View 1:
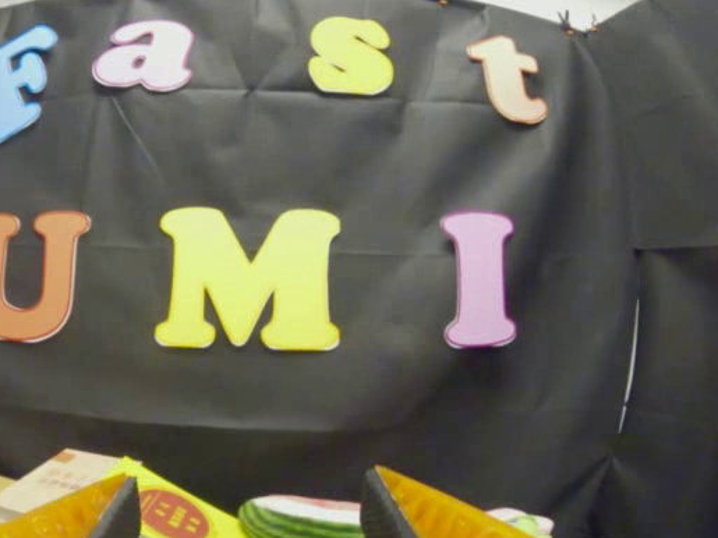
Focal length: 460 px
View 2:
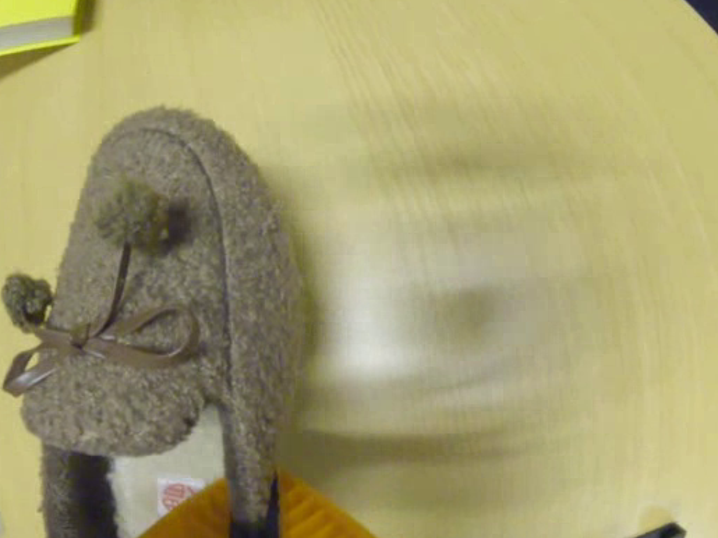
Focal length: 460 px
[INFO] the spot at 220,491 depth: 12 cm
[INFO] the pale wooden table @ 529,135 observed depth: 22 cm
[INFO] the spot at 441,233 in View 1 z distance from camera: 88 cm
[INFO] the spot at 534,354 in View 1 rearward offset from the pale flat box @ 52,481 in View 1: 38 cm
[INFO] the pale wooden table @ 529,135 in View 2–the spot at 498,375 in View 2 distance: 14 cm
